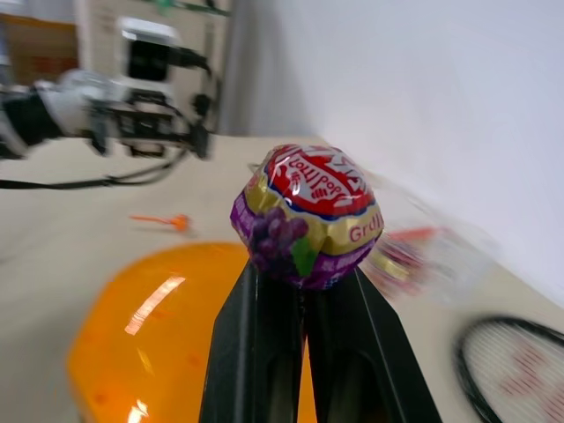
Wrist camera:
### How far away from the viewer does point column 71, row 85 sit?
around 32.8cm

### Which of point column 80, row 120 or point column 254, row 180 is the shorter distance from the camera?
point column 254, row 180

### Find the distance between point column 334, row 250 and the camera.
around 6.2cm

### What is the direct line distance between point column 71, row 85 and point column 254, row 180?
around 33.7cm

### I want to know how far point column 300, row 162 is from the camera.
around 6.8cm

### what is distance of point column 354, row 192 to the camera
around 6.5cm

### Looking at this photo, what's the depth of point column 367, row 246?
around 6.7cm

